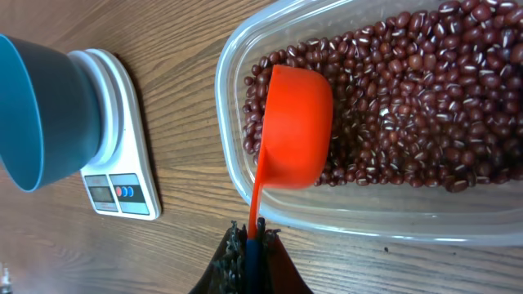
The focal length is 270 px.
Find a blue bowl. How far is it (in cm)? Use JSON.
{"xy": [50, 110], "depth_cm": 24.1}
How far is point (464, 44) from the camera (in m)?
0.126
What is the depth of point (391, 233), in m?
0.115
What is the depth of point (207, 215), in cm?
28.7
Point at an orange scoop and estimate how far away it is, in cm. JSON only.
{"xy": [298, 107], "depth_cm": 11.9}
